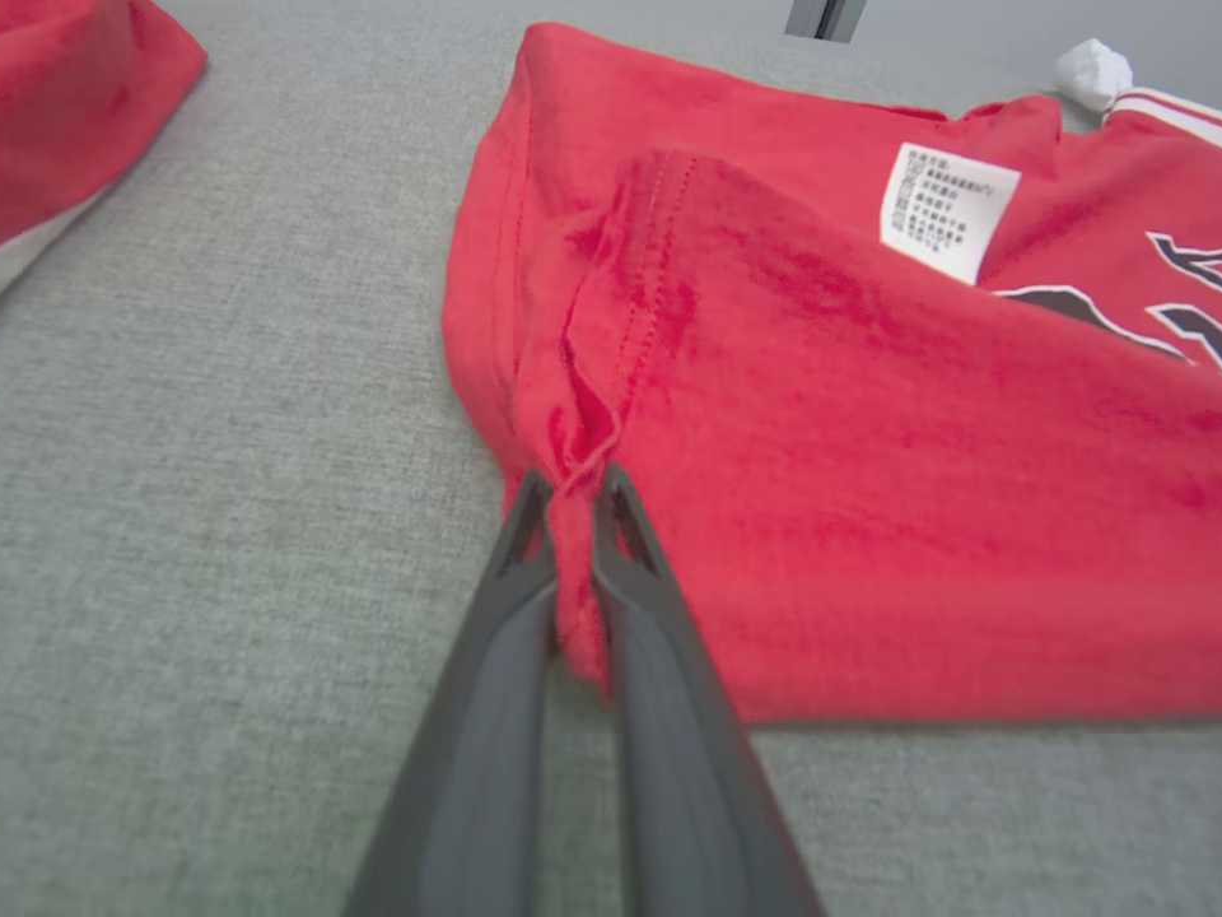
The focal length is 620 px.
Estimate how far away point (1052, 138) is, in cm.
20.5
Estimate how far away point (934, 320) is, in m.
0.126
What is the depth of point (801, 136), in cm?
20.3
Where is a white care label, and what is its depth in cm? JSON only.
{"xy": [947, 195], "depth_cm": 14.1}
